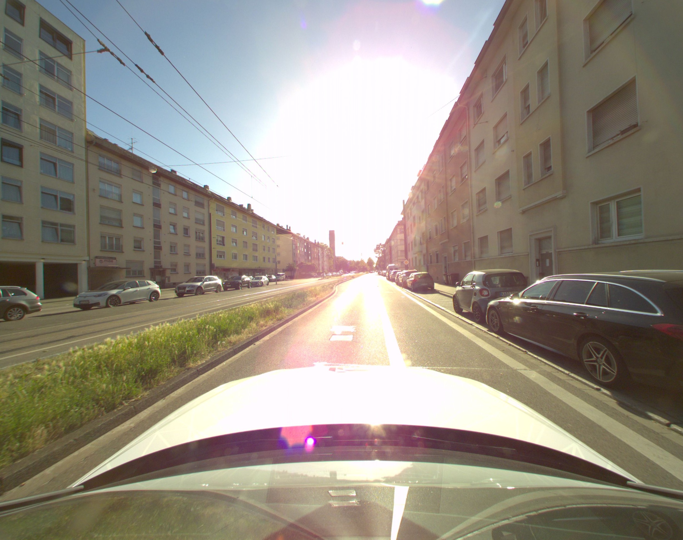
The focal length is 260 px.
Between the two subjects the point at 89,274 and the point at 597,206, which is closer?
the point at 597,206

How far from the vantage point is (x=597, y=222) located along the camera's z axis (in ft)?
28.5

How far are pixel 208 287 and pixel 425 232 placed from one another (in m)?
27.1

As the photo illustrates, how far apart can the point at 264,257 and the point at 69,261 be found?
42815 mm

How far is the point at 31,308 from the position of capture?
36.5ft

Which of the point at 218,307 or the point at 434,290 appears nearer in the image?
the point at 218,307

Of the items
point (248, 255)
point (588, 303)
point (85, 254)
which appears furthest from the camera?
point (248, 255)

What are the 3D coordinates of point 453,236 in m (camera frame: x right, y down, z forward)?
(9.82, -2.92, 23.31)

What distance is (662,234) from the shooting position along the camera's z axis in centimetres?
662

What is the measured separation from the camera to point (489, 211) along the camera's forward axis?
52.7ft

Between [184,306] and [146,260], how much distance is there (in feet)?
78.8

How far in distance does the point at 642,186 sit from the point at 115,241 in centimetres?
3942

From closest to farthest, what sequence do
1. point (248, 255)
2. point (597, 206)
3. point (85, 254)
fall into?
point (597, 206) < point (85, 254) < point (248, 255)

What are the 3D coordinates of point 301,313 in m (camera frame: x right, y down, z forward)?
(-1.61, 1.60, 9.20)

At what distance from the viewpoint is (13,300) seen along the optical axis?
10.5 metres

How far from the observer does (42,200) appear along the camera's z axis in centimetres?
2153

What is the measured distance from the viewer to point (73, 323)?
30.9 feet

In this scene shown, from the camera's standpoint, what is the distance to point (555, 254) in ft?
34.1

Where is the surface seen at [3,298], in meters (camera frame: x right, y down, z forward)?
(-13.81, 1.21, 10.31)

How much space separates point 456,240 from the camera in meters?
22.7

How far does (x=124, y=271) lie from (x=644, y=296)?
125 feet

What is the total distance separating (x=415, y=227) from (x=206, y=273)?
34888mm

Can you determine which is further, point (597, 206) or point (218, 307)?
point (218, 307)
